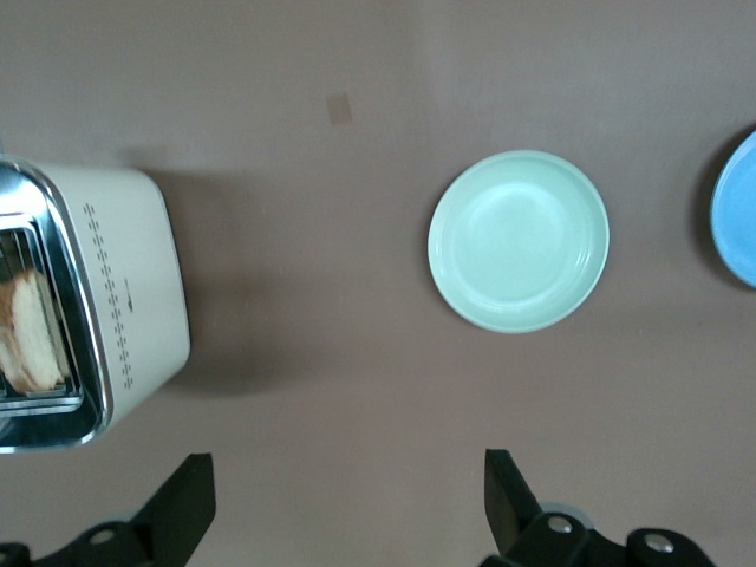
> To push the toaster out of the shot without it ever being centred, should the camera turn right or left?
right
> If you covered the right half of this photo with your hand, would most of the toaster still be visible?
yes
